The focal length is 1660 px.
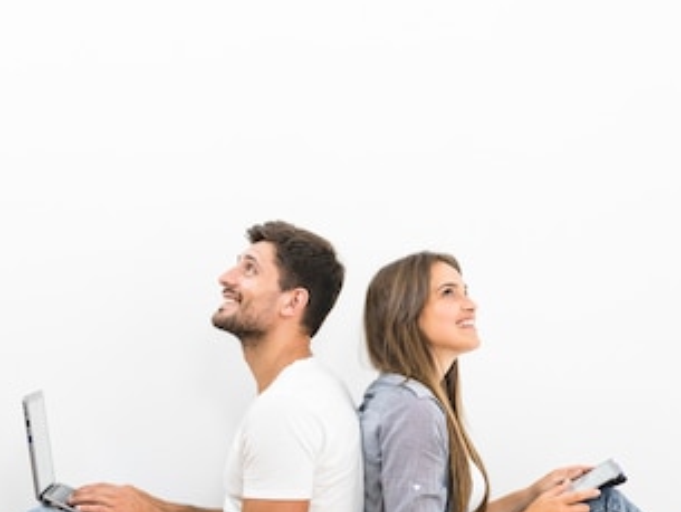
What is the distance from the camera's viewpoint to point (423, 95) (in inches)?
144

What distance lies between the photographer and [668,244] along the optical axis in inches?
144

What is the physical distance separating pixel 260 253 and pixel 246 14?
0.63m

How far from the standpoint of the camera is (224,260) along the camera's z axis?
3650mm

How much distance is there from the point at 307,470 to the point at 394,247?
2.31 feet

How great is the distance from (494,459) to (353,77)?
0.89 metres

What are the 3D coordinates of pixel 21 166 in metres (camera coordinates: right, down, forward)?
(-0.71, -0.20, 3.67)

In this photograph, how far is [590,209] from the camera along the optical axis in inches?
144

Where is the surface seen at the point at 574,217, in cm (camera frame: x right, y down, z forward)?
(51, -8, 365)

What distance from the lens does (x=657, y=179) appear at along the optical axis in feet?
12.0

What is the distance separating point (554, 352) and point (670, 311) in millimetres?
268

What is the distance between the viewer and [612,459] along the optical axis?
3550 millimetres

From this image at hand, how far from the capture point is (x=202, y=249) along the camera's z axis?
365 centimetres

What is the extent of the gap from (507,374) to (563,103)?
603mm

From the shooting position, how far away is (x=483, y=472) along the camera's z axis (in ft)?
10.7

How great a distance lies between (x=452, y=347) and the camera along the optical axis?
328 cm

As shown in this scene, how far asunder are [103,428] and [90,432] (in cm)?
3

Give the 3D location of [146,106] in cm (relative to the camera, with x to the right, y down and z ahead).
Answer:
(-43, -33, 366)
